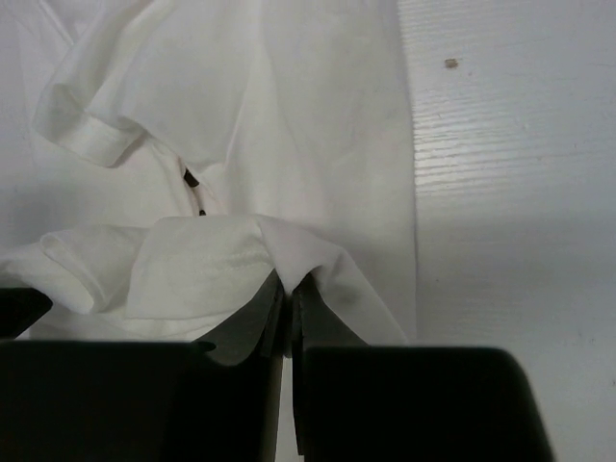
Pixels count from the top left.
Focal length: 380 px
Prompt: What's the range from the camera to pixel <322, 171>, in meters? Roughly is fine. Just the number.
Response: 0.20

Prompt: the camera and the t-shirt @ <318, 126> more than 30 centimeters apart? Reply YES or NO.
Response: NO

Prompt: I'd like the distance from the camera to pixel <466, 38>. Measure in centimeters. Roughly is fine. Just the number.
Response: 19

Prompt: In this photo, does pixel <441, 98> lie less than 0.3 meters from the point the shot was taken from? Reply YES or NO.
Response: YES

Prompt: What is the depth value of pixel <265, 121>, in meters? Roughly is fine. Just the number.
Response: 0.20

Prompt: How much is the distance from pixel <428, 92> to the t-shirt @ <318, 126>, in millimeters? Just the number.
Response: 61

